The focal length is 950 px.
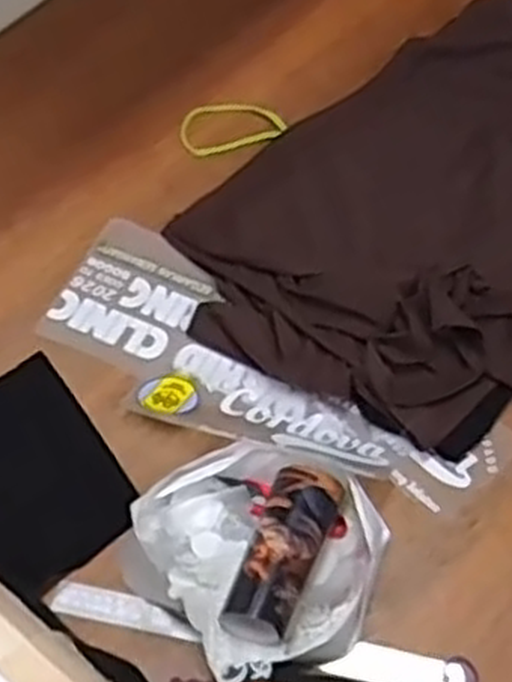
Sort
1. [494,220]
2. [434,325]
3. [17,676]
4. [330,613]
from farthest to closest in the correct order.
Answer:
1. [494,220]
2. [434,325]
3. [330,613]
4. [17,676]

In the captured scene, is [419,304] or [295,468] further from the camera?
[419,304]

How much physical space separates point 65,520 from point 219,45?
575 mm

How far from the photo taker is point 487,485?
81.4cm

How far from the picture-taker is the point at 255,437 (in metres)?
0.814

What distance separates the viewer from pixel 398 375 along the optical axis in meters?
0.827

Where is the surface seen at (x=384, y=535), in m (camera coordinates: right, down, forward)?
(0.108, 0.163, 0.786)

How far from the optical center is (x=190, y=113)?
3.399 feet

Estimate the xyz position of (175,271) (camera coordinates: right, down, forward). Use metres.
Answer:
(-0.077, -0.067, 0.936)

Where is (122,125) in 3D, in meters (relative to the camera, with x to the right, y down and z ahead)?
(-0.140, -0.228, 1.036)

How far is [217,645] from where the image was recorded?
0.713 metres

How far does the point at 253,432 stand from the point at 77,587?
192 mm

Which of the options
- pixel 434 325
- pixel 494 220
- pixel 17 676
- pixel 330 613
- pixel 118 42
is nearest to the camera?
pixel 17 676

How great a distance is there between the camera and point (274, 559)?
0.712 meters

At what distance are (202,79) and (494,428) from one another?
20.13 inches

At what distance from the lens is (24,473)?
33.20 inches

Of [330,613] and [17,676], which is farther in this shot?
[330,613]

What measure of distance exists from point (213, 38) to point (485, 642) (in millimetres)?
727

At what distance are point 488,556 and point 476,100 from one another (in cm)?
47.1

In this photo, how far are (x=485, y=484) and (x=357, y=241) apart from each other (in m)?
0.262

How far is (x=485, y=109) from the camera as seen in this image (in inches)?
38.09

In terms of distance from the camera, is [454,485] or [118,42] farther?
[118,42]

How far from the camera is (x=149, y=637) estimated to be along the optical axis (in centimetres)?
76.8
